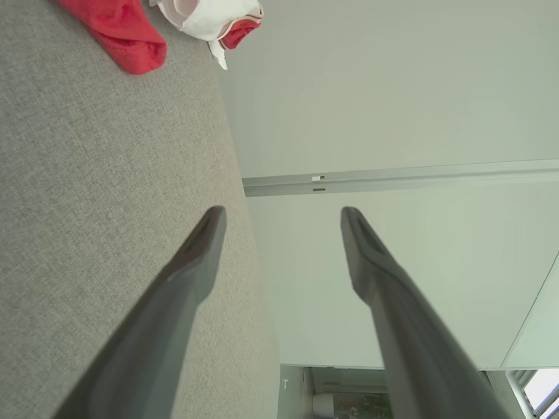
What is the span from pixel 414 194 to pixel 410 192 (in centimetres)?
1.4

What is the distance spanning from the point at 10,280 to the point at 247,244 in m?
0.344

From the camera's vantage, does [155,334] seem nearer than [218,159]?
Yes

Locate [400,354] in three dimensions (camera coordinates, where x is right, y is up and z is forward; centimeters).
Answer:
(2.6, -3.1, 6.2)

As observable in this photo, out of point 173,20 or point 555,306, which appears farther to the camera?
point 555,306

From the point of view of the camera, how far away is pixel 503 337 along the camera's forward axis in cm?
114.9

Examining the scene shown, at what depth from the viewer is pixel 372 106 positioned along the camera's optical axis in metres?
0.686

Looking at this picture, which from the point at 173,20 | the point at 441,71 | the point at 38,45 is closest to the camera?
the point at 38,45

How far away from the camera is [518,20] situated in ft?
1.823

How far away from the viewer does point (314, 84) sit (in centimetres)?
67.2

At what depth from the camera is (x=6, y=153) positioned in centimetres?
11.6

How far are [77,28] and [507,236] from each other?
1.105 m

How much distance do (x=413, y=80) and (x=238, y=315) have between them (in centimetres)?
62.5

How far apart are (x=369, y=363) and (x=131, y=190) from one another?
1455 millimetres

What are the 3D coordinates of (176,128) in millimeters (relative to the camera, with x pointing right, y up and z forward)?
(-91, 73, 249)

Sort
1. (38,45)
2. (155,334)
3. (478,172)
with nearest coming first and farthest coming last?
(155,334)
(38,45)
(478,172)

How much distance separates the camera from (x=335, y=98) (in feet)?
2.245

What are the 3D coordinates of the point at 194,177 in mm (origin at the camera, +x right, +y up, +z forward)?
(-84, 32, 279)

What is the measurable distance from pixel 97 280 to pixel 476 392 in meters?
0.180

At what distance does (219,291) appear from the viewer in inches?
12.93

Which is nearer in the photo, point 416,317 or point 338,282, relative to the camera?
point 416,317

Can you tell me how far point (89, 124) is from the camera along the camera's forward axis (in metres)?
0.158

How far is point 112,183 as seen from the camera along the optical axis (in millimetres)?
174
